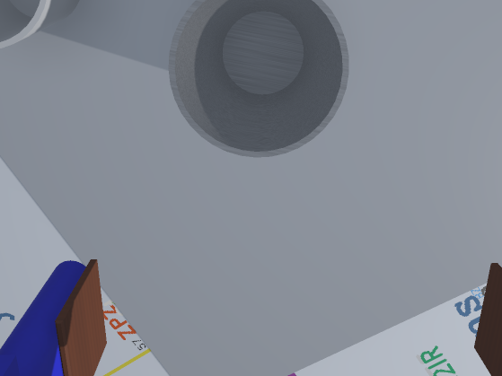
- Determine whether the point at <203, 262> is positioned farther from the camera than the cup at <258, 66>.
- yes
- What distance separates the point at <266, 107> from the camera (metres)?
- roughly 0.312 m
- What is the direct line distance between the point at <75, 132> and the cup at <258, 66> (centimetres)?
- roughly 13.8 cm
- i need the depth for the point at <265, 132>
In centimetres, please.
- roughly 27.2 cm
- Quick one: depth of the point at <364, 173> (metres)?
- roughly 0.357 m
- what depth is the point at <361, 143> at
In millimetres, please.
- roughly 350 mm
